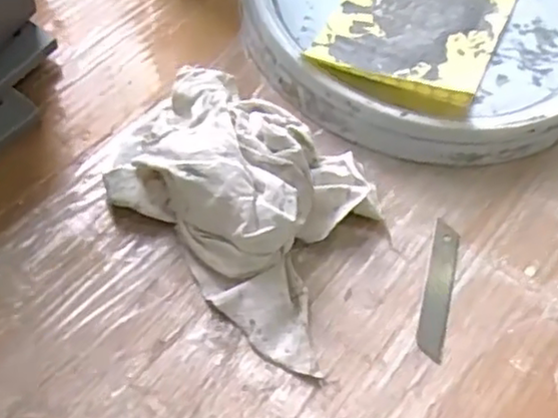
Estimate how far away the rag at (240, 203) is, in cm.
45.0
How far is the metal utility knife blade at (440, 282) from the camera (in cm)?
45.0
